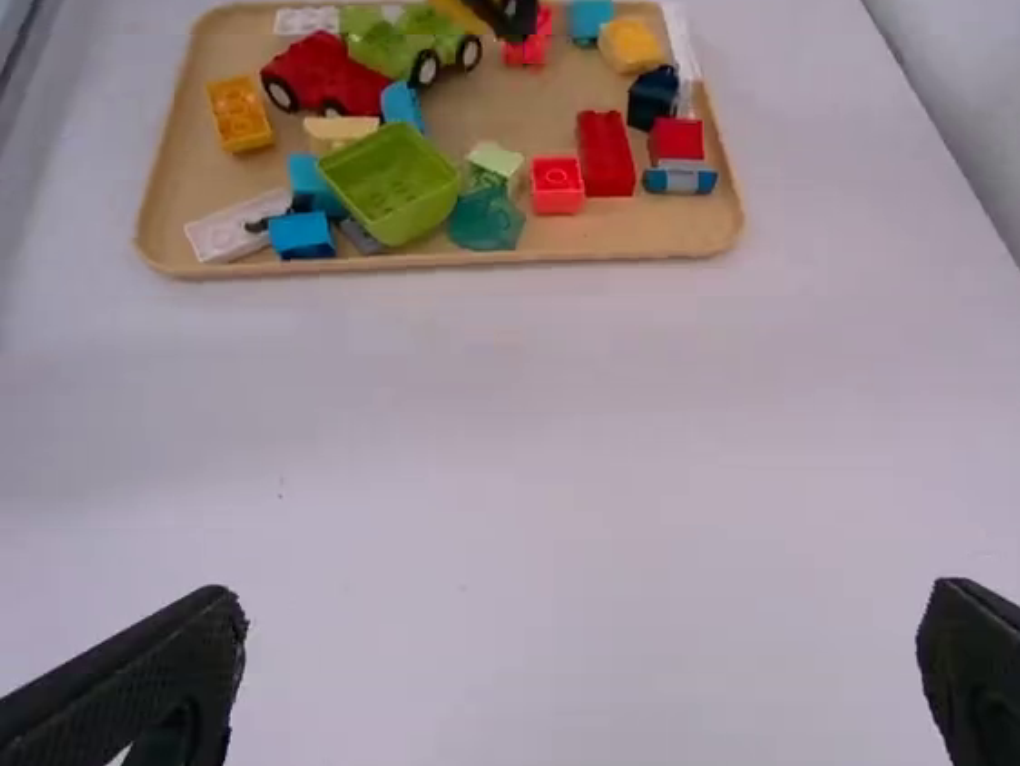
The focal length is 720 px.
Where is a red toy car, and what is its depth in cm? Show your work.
Position in the image: (313, 77)
Edges: (264, 68), (389, 79)
Size in pixels = sqrt((389 - 264)**2 + (79 - 68)**2) = 125 px
Physical size ~ 8.4 cm
Depth = focal length * physical size / size in pixels = 720 * 8.4 / 125 = 48.4 cm
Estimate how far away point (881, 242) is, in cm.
48.1
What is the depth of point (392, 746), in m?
0.30
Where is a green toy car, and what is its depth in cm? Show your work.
Position in the image: (409, 49)
Edges: (347, 48), (482, 44)
Size in pixels = sqrt((482 - 347)**2 + (48 - 44)**2) = 135 px
Physical size ~ 9.7 cm
Depth = focal length * physical size / size in pixels = 720 * 9.7 / 135 = 51.7 cm
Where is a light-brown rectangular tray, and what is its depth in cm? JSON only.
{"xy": [521, 109], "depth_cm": 51.9}
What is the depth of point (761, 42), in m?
0.59
